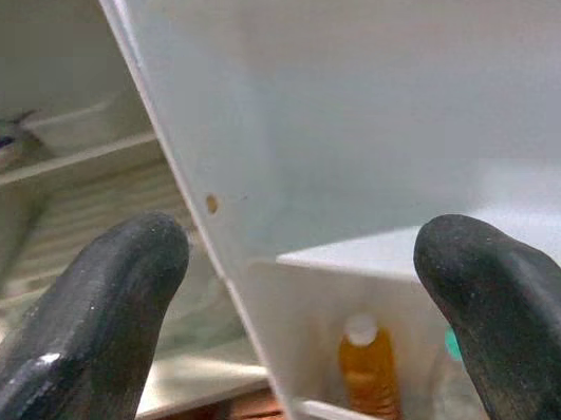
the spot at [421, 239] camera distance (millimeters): 101
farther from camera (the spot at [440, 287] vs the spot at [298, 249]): spot at [298, 249]
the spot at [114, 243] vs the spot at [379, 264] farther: spot at [379, 264]
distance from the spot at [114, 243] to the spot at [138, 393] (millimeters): 28
